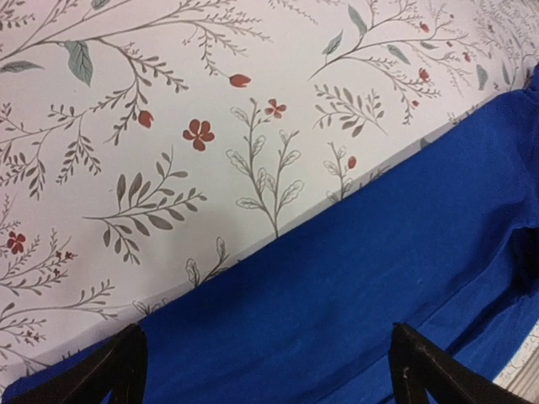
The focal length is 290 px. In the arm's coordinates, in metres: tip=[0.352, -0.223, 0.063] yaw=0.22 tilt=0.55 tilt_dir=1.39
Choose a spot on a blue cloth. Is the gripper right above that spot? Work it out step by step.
Blue cloth: at (429, 250)
Spot straight below the gripper: (244, 301)
Gap right in the picture ≈ 0.127 m
Gap up in the picture ≈ 0.021 m
Picture right, in the arm's axes = (cos(yaw), sin(yaw)) = (cos(0.22), sin(0.22)) = (0.976, 0.218)
Picture up, in the arm's axes = (-sin(yaw), cos(yaw)) = (-0.218, 0.976)
Move = gap right × picture right + gap up × picture up = 0.127 × (0.976, 0.218) + 0.021 × (-0.218, 0.976) = (0.119, 0.048) m
Target = tip + move = (0.352, -0.223) + (0.119, 0.048) = (0.471, -0.175) m
Length of the move = √(0.119² + 0.048²) = 0.128 m
Lined up (within 0.02 m)? 0.128 ≥ 0.02, so no
